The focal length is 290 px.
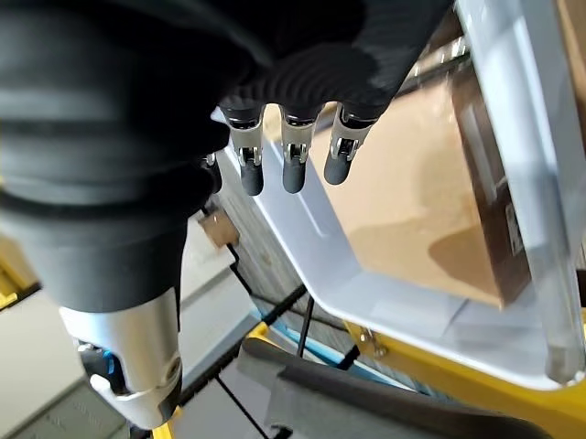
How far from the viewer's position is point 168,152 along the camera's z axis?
0.171 ft

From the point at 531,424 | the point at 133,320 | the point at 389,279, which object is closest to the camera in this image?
the point at 133,320

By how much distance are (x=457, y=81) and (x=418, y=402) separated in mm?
280

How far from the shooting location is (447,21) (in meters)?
0.241

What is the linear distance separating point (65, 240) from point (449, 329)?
46.6 centimetres

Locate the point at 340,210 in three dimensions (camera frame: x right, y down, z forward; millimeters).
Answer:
(100, -39, 478)

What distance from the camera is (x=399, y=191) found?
0.370 metres

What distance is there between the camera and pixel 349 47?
0.218 ft

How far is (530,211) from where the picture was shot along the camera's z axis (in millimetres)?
212

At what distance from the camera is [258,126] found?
5.67 inches

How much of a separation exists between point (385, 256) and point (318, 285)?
0.172 meters

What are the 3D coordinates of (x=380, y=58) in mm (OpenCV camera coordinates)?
(25, -43, 71)

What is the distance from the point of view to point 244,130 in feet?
0.462

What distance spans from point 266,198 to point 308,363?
425 mm

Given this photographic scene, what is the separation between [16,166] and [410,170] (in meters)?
0.359

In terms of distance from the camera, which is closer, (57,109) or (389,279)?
(57,109)

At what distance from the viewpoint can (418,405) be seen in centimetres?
9.2

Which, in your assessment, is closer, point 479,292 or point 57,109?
point 57,109

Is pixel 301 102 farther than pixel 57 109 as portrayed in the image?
Yes

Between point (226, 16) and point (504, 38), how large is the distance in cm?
20.7

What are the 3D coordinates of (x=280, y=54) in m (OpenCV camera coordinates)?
(0.000, -0.038, 0.062)

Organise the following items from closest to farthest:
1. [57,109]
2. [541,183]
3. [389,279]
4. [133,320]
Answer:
[57,109] < [133,320] < [541,183] < [389,279]

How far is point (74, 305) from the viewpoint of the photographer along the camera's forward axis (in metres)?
0.060
